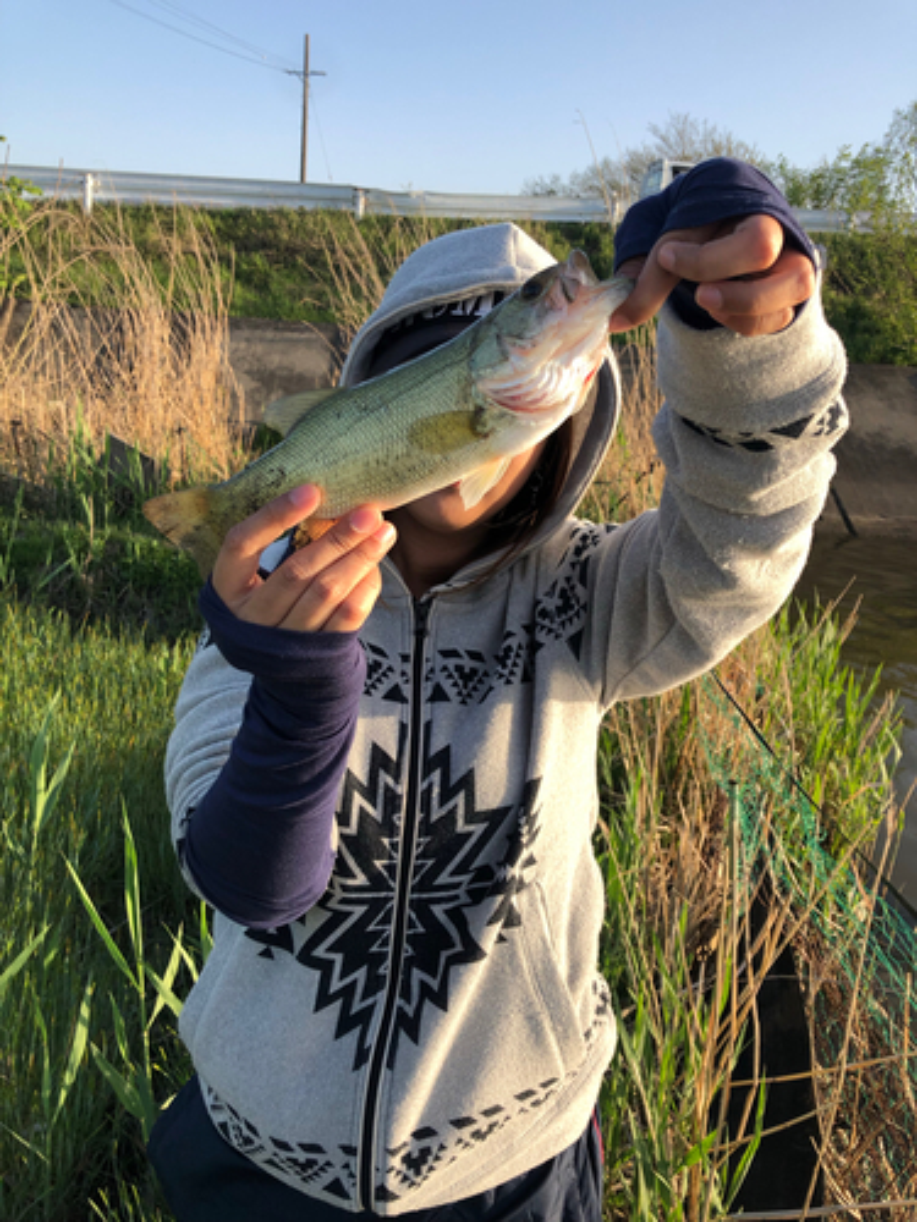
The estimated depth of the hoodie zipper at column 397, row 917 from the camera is 1075mm.
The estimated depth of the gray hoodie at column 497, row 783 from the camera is 1111mm.
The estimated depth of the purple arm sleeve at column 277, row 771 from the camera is 941mm.
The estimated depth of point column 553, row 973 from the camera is 1076mm.
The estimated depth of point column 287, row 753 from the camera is 941mm.
